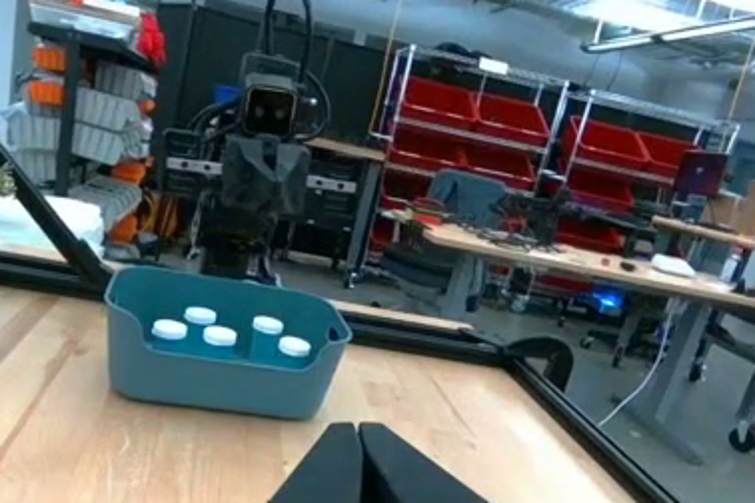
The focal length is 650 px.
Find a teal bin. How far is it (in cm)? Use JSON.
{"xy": [160, 376], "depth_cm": 50.8}
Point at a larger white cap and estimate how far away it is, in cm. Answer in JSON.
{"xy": [200, 316], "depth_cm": 56.1}
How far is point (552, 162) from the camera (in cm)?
454.6
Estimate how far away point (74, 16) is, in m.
2.458
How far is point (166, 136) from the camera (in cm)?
56.1
